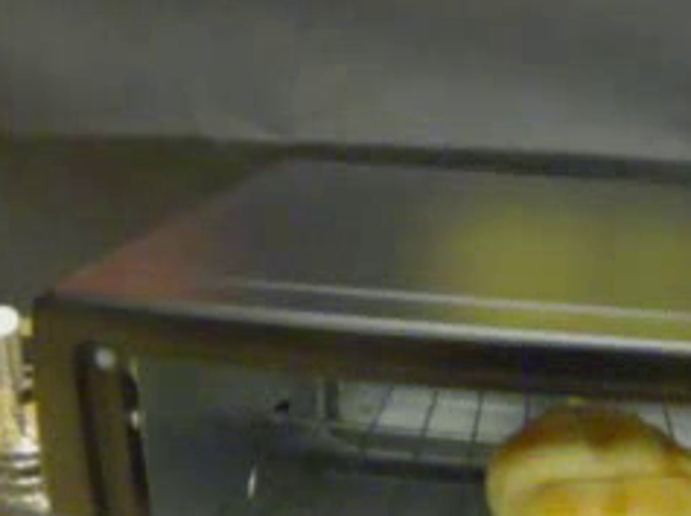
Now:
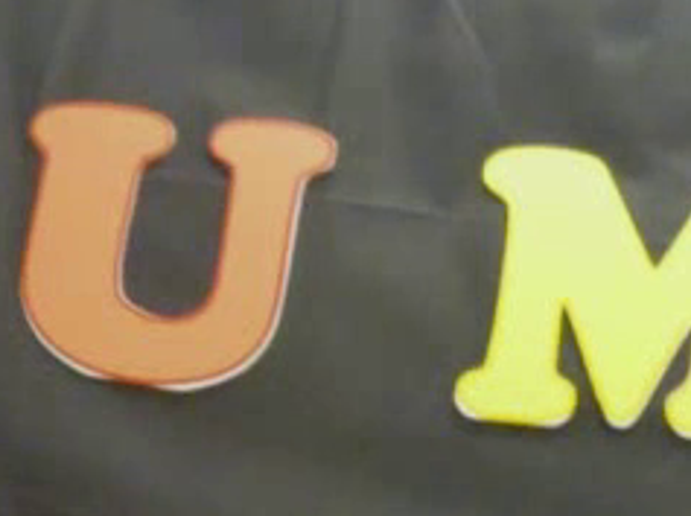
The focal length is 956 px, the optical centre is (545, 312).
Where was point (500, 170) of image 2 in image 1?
out of view
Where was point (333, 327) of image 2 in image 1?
out of view
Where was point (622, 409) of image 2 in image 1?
out of view
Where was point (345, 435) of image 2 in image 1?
out of view
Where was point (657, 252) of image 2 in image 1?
out of view
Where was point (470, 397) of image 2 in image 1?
out of view
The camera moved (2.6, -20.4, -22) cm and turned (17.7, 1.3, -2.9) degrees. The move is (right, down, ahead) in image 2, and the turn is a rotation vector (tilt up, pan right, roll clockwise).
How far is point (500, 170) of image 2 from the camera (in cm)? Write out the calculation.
Same point in image 1: out of view, so can't triangulate
Depth by eye ≈ 92.1 cm
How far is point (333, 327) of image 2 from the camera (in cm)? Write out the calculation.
Same point in image 1: out of view, so can't triangulate
Depth by eye ≈ 86.7 cm
